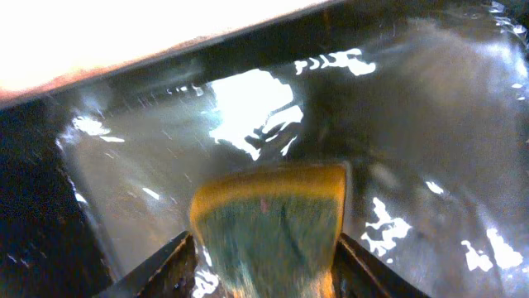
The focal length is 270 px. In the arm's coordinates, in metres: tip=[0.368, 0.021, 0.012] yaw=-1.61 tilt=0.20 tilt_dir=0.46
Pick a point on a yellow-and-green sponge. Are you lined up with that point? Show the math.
Yellow-and-green sponge: pixel (269, 210)
Going straight down, the gripper lands at: (261, 246)
Gap right in the image ≈ 0.003 m
Gap up in the image ≈ 0.019 m
Image right, in the arm's axes = (cos(yaw), sin(yaw)) = (cos(-1.61), sin(-1.61)) = (-0.039, -0.999)
Image up, in the arm's axes = (-sin(yaw), cos(yaw)) = (0.999, -0.039)
Move = gap right × image right + gap up × image up = 0.003 × (-0.039, -0.999) + 0.019 × (0.999, -0.039) = (0.019, -0.004) m
New position = tip + move = (0.368, 0.021) + (0.019, -0.004) = (0.387, 0.017) m
Length of the move = √(0.019² + (-0.004)²) = 0.019 m
Lined up (within 0.02 m)? 0.019 < 0.02, so yes
